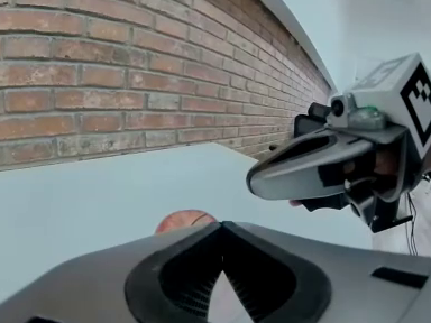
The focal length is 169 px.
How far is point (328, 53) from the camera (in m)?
1.342
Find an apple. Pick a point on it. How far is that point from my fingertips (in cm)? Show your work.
Where the fingertips would meet: at (235, 224), depth ≈ 11.0 cm
Apple: at (184, 221), depth ≈ 15.9 cm
Forward = object depth - fingertip depth = 15.9 - 11.0 = 4.9 cm
Right of the fingertips ≈ -4.7 cm
Down from the fingertips ≈ 2.2 cm
Total distance = √(forward² + right² + down²) = √(4.9² + (-4.7)² + 2.2²) = 7.1 cm
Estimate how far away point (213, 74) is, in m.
0.617
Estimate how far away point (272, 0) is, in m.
0.595
